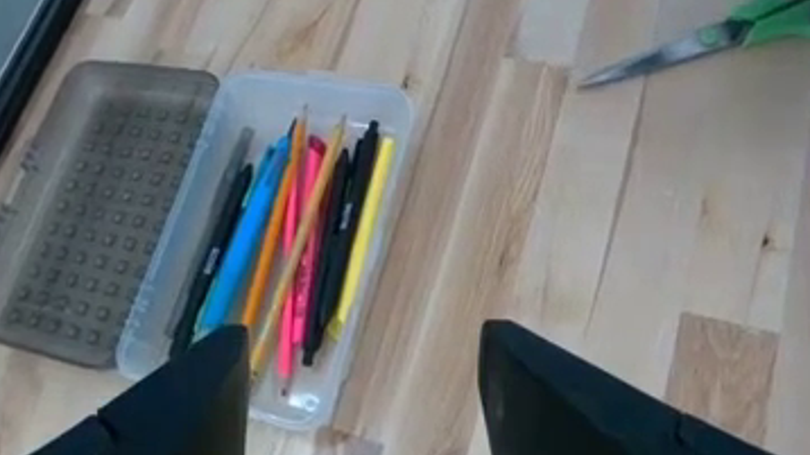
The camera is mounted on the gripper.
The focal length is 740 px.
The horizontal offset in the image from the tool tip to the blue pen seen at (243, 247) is 2 inches left.
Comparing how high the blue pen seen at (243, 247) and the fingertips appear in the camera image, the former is higher.
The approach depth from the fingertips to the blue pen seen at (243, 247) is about 13 inches.
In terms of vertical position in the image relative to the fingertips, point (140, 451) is further down.
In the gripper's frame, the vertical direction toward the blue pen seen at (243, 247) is down.
